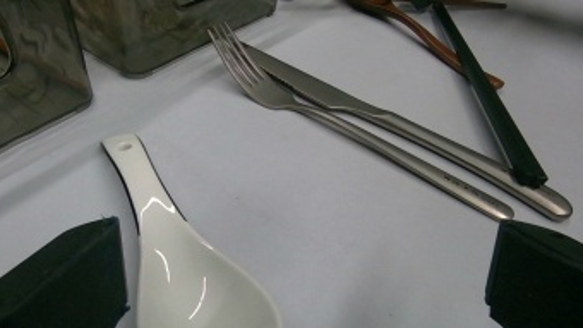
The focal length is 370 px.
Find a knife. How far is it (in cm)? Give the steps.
Pixel: (544, 200)
Opposite edges: (251, 57), (572, 213)
Size in the image = √((572 - 251)² + (213 - 57)²) = 357 px
Physical size ≈ 20.0 cm
Distance from the camera = focal length × physical size / size in the image = 370 × 20.0 / 357 = 20.7 cm
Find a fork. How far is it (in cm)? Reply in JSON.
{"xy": [266, 91], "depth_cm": 22.2}
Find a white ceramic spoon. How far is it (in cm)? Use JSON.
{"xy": [208, 316], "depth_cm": 12.3}
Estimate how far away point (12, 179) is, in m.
0.16
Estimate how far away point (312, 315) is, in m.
0.14
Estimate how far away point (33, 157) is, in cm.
17.0
